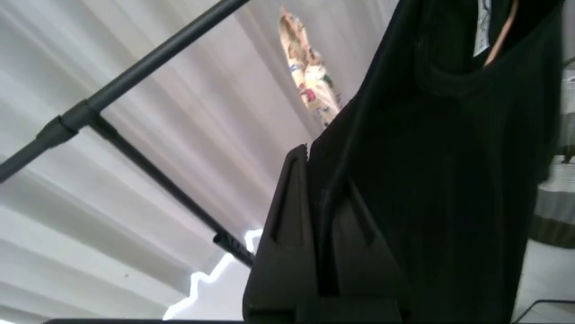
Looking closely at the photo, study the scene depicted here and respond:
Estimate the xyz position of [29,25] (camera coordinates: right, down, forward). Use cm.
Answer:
(-54.5, -29.3, 61.9)

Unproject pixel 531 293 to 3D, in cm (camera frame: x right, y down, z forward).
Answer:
(77.2, 40.9, 91.3)

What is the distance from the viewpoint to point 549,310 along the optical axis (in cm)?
70.8

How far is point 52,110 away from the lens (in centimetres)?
69.7

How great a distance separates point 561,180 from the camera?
2.403ft

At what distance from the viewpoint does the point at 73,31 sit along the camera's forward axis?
651 millimetres

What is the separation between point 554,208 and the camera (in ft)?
2.677

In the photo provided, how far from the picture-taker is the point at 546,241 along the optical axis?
0.940m

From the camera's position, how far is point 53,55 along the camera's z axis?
66.1cm

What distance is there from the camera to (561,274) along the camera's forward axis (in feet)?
2.973

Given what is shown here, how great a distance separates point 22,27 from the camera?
2.014 ft
